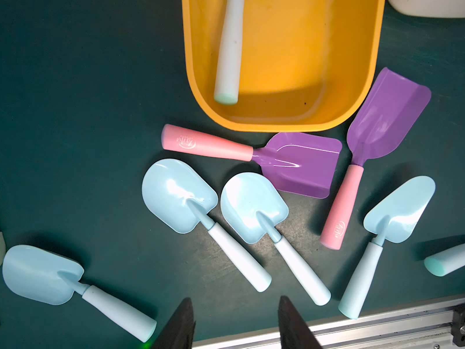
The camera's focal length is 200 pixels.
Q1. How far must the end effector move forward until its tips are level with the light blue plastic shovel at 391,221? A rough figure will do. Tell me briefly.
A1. 16 cm in the pointing direction.

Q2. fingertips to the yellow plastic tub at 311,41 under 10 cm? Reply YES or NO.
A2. NO

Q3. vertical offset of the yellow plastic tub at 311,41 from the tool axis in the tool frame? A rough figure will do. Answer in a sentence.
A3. The gripper's vertical error to the yellow plastic tub at 311,41, expressed in its own frame, is 12 cm up.

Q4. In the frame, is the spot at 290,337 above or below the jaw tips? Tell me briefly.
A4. The spot at 290,337 appears below the jaw tips in the frame.

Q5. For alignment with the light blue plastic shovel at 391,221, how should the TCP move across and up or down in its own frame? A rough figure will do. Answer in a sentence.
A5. Aligning the claw with the light blue plastic shovel at 391,221 in gripper coordinates takes 21 cm to the right and 8 cm down.

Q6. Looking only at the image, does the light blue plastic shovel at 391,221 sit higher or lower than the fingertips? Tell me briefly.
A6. In the image, the light blue plastic shovel at 391,221 appears higher than the fingertips.

